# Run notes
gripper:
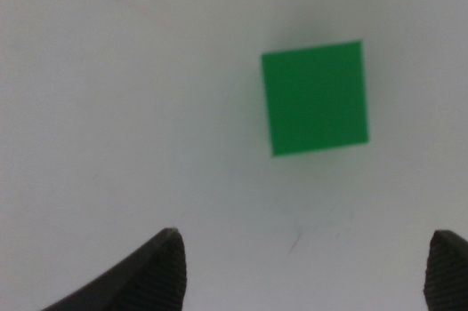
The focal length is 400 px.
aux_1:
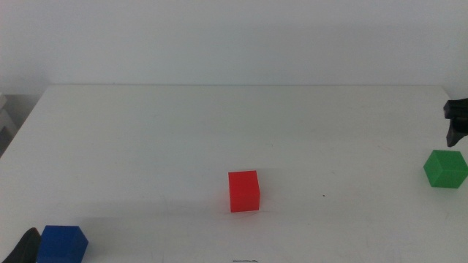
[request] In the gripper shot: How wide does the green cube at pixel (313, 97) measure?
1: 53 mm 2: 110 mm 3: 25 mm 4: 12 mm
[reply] 1
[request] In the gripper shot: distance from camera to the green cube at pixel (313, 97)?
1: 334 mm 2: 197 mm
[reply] 2
